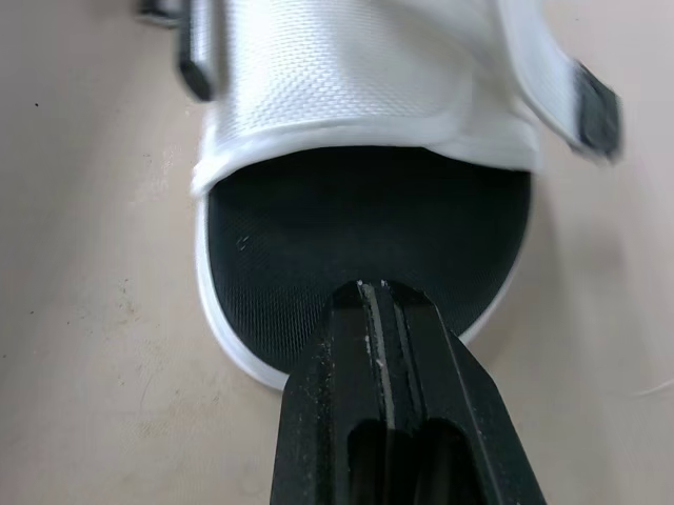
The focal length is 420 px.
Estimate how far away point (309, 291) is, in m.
0.100
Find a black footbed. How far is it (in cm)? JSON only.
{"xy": [305, 223], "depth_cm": 10.5}
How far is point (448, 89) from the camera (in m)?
0.097
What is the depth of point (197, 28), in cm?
8.5
